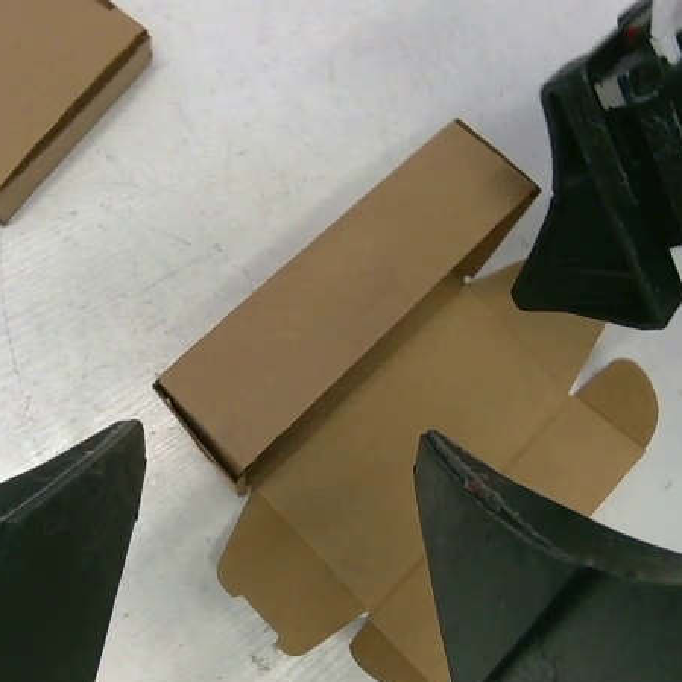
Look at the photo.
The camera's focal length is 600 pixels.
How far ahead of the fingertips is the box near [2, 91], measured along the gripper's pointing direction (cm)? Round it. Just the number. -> 22
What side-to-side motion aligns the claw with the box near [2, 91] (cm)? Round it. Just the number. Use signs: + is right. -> -15
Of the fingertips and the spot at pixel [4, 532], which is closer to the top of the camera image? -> the fingertips
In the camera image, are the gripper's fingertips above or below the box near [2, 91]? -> below
